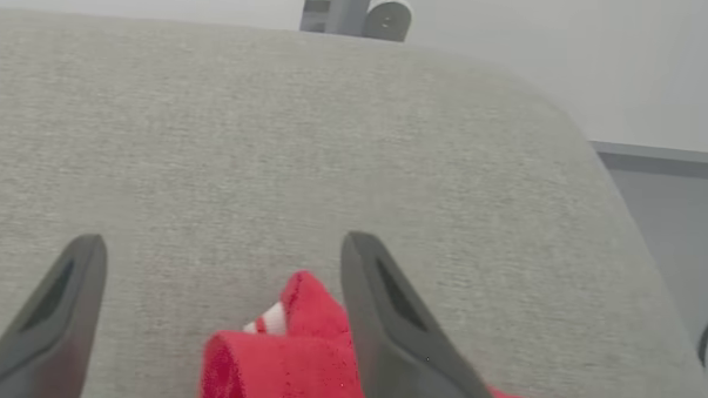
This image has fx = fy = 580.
Question: closest to cam between the point at [224, 184] and the point at [483, 130]?
Answer: point at [224, 184]

Question: The point at [527, 339] closer than 3.8 in to the lens? (Y/N)
Answer: N

Question: the depth at the point at [173, 241] in inches? Leave out the unit.
Answer: 8.6

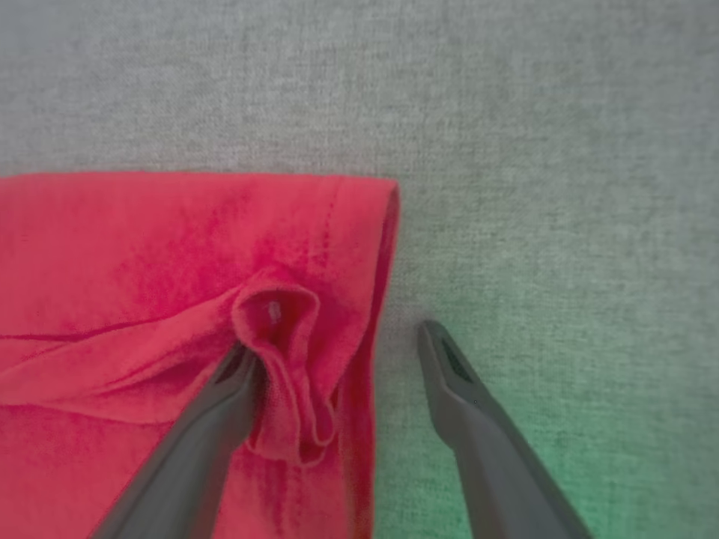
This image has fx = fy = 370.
Question: closest to cam between the point at [571, 233] and the point at [123, 111]?
Answer: point at [571, 233]

Question: The point at [230, 135] closer than 10 in to the lens? (Y/N)
Answer: Y

Question: the depth at the point at [553, 162] in inches? Leave out the unit.
Answer: 3.8

